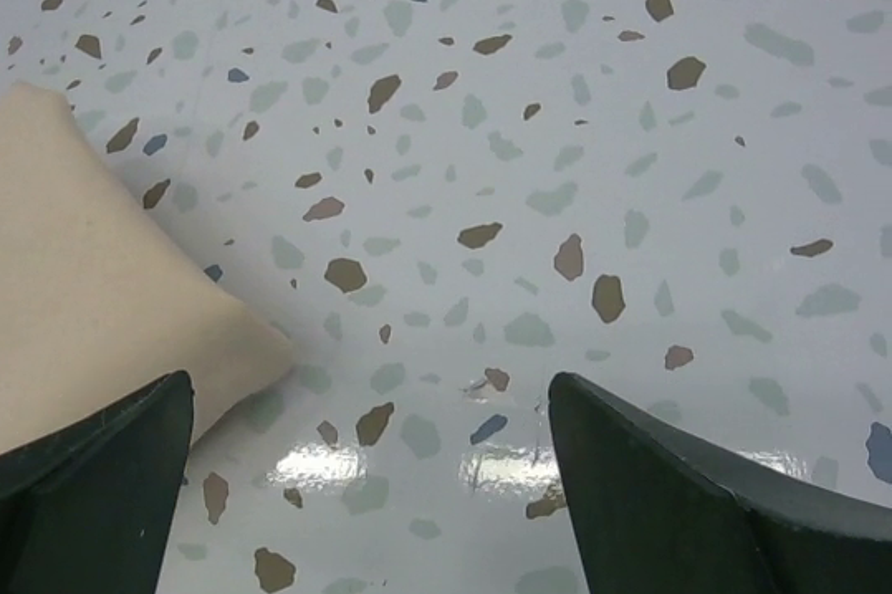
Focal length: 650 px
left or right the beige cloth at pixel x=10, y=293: left
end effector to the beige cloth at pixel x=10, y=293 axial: 0.085 m
